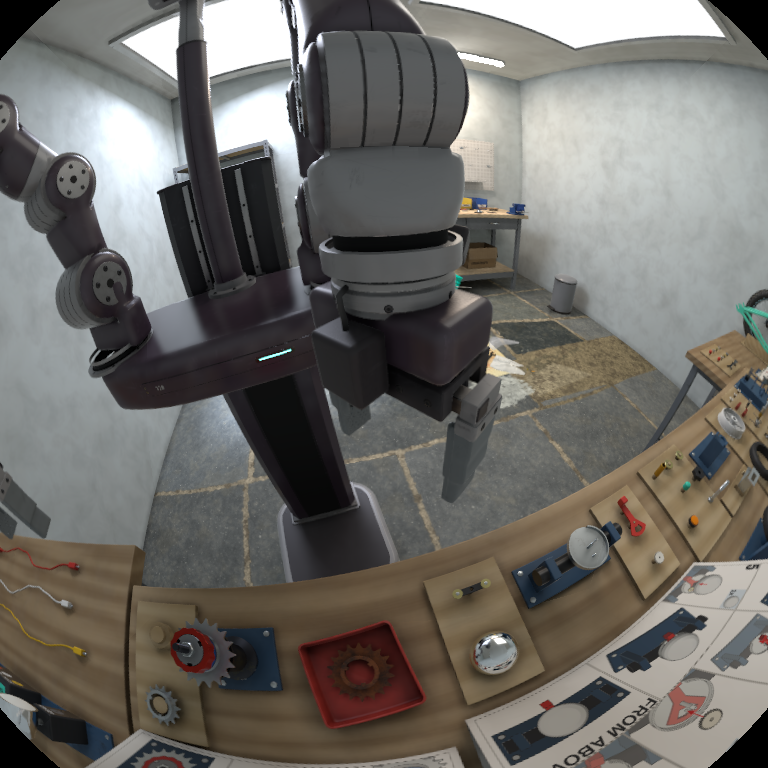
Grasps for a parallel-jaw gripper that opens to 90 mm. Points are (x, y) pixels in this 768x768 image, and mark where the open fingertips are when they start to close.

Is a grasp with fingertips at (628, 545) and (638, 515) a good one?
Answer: Yes

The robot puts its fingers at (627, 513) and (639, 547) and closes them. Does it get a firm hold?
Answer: No

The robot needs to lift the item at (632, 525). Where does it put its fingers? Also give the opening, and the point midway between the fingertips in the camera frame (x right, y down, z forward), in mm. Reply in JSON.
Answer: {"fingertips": [[614, 498], [642, 538]], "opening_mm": 85, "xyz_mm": [382, 210, 330]}

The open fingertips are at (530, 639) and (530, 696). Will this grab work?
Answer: No

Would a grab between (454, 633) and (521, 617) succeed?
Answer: No

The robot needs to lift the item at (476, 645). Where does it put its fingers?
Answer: [[492, 682], [493, 623]]

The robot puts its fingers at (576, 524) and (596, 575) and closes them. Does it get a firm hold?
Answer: Yes

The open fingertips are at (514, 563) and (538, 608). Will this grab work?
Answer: No

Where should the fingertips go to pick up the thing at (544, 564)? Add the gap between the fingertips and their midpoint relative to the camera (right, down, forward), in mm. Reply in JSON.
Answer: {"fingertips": [[561, 540], [601, 571]], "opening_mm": 70, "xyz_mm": [234, 204, 265]}

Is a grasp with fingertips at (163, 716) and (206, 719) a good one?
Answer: No

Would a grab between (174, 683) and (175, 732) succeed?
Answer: Yes

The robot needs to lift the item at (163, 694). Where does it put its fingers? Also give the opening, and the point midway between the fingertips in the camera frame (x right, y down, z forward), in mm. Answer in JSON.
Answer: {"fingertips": [[160, 678], [174, 730]], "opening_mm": 81, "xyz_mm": [-283, 418, 152]}

